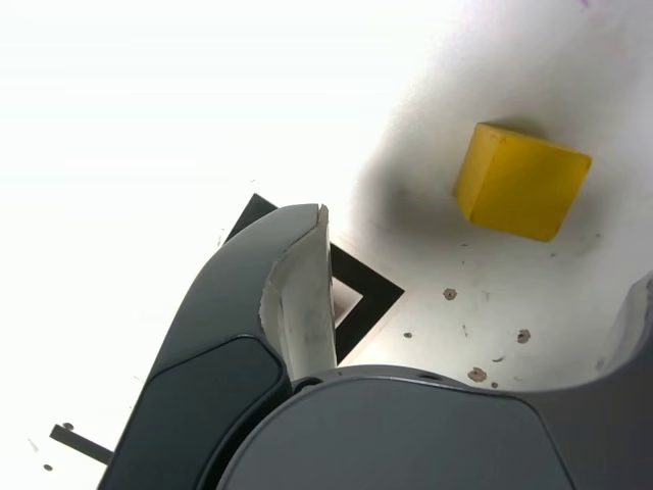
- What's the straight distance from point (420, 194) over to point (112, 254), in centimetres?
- 19.3 cm
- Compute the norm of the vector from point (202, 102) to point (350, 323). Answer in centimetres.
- 15.5 cm
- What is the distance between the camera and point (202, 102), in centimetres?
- 20.9 cm
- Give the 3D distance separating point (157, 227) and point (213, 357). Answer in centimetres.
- 19.0 cm
